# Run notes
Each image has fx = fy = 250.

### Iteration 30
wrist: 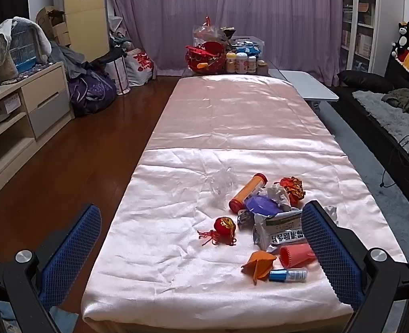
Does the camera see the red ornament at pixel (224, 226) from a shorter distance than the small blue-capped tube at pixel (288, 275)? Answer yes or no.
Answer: No
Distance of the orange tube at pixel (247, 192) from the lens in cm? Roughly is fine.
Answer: 45 centimetres

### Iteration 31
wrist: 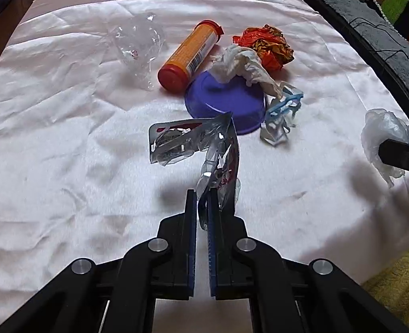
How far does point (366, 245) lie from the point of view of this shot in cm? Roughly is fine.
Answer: 16 centimetres
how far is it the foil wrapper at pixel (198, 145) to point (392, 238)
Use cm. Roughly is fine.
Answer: 19 centimetres

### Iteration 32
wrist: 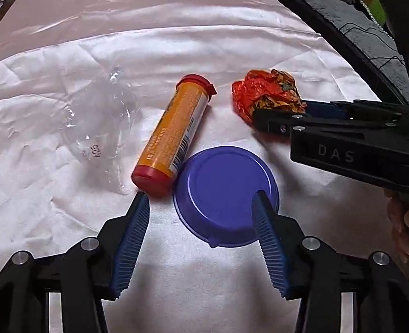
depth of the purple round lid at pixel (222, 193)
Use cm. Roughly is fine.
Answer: 16 centimetres
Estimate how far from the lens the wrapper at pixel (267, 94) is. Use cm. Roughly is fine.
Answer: 18 centimetres
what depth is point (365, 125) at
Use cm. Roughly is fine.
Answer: 12 centimetres
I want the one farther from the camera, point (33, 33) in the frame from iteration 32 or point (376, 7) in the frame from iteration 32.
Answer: Point (376, 7) in the frame from iteration 32
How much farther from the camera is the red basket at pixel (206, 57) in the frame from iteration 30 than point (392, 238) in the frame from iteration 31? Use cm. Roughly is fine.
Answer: 98 centimetres
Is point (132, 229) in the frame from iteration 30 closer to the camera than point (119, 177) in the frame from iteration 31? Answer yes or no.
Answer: No
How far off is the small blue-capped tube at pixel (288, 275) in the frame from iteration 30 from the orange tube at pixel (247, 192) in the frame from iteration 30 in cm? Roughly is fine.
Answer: 18 centimetres
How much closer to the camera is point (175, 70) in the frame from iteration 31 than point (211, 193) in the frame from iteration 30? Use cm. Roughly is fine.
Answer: 29 centimetres
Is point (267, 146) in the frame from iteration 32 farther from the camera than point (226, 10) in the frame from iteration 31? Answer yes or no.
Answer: No
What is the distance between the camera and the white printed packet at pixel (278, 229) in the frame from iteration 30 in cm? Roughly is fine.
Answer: 37 centimetres
